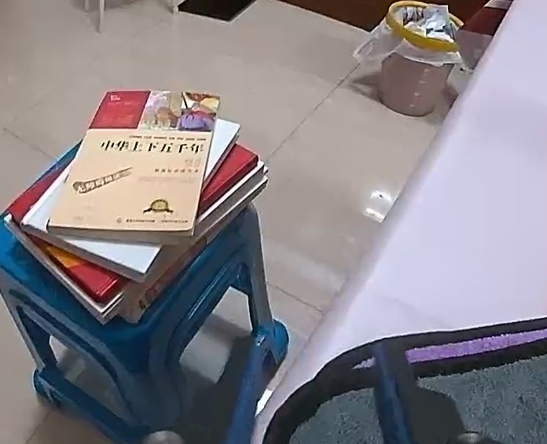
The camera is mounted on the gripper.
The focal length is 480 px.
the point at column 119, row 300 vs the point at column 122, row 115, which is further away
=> The point at column 122, row 115
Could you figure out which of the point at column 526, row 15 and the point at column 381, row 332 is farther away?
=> The point at column 526, row 15
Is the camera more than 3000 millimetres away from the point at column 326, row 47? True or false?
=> False
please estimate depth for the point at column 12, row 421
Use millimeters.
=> Approx. 844 millimetres
